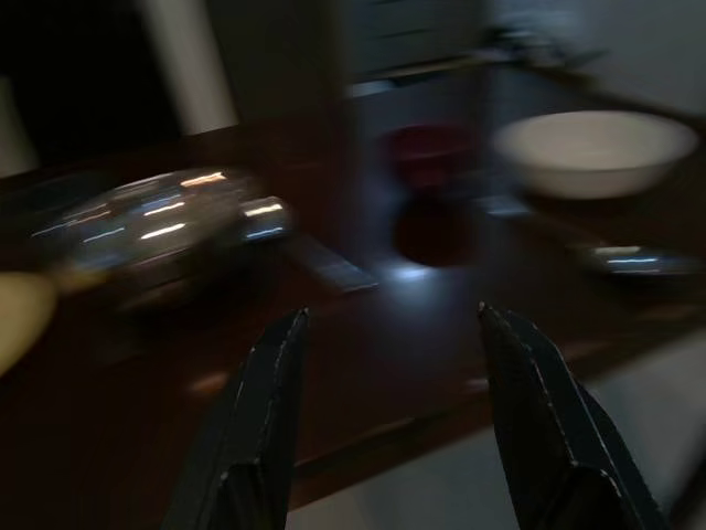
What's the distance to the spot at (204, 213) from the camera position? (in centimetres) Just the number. 41
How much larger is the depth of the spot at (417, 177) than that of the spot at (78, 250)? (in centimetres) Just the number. 9
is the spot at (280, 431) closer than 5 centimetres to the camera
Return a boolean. False
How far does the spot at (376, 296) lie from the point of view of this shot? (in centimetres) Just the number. 36
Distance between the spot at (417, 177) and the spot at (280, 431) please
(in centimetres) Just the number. 39
